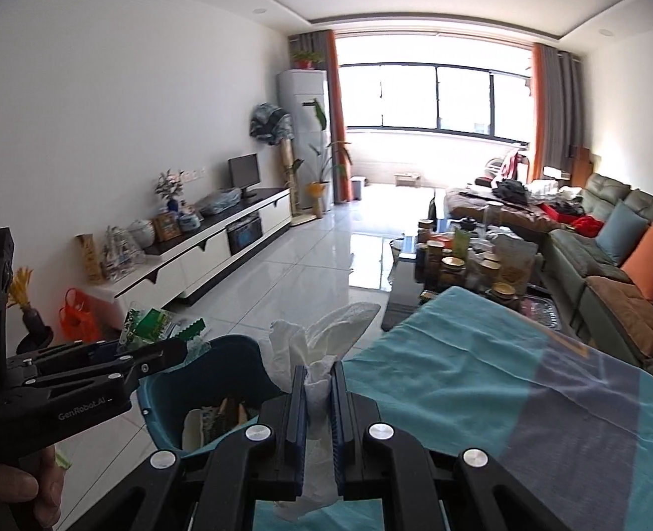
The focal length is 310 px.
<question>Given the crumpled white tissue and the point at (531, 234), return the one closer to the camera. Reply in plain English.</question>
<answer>Of the two, the crumpled white tissue and the point at (531, 234), the one nearest the camera is the crumpled white tissue.</answer>
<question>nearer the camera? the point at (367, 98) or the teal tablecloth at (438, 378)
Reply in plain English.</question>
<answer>Looking at the point at (367, 98) and the teal tablecloth at (438, 378), what sits nearer the lens is the teal tablecloth at (438, 378).</answer>
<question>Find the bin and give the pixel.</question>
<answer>(238, 368)</answer>
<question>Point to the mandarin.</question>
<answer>I don't see the mandarin anywhere in the frame.</answer>
